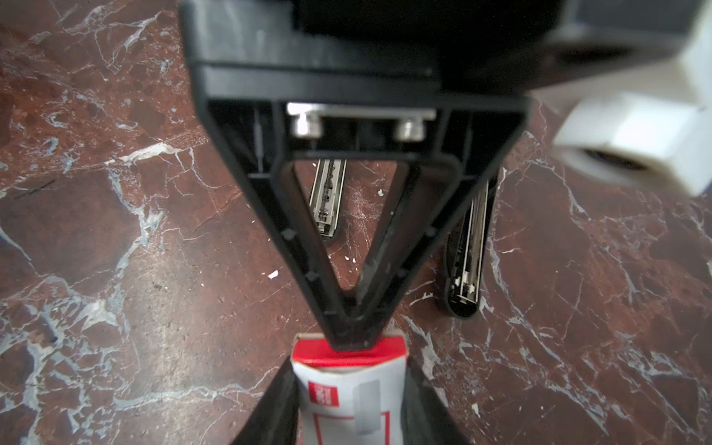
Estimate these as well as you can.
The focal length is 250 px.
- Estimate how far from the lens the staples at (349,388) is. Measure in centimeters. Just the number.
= 8.1
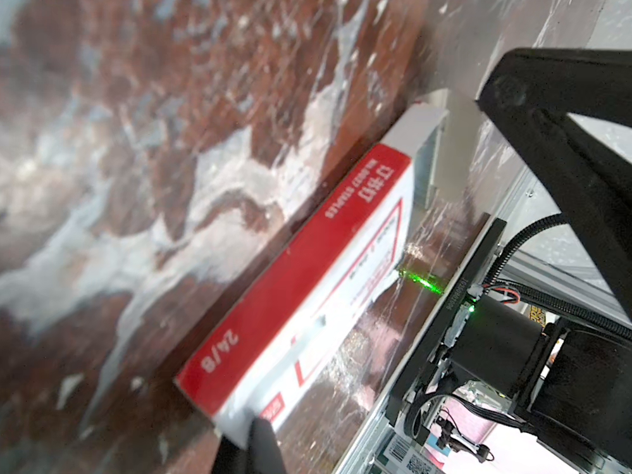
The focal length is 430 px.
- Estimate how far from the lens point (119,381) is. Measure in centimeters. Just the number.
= 6.4
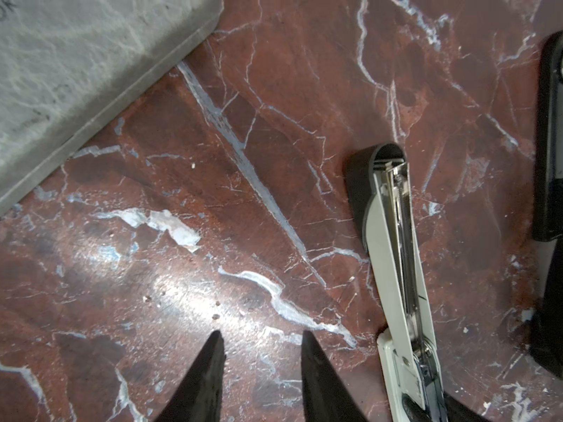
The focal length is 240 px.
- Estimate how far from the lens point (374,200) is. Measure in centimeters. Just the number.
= 14.7
